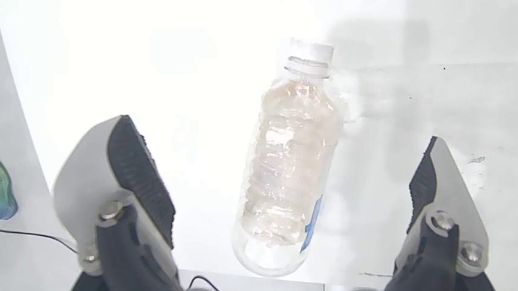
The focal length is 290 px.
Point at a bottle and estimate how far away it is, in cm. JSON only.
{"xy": [298, 123], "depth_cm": 19.5}
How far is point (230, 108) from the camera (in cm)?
25.1
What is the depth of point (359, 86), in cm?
22.9
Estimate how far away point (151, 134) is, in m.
0.27
